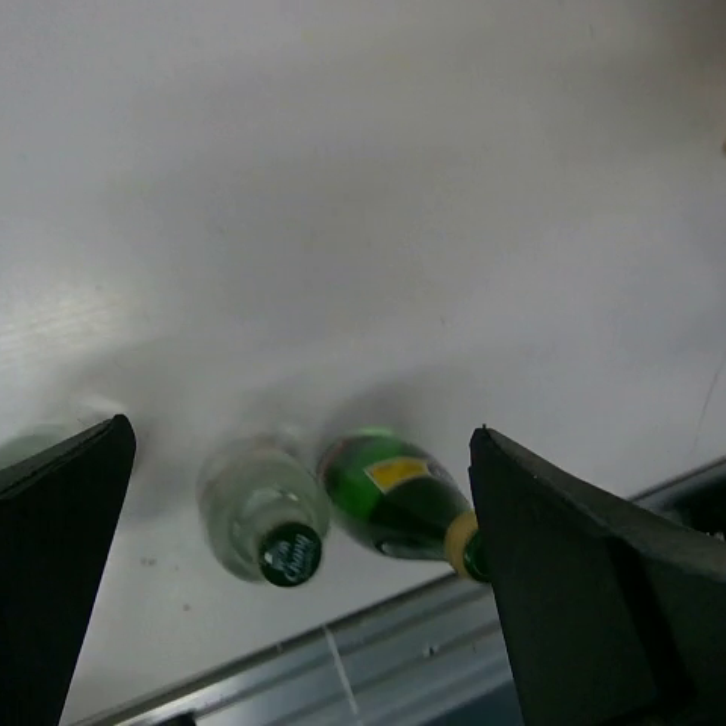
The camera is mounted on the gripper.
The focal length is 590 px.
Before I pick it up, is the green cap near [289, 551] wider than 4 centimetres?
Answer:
Nope.
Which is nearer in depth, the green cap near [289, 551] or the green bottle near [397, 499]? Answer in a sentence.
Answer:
The nearer to the camera, of the green cap near [289, 551] and the green bottle near [397, 499], is the green cap.
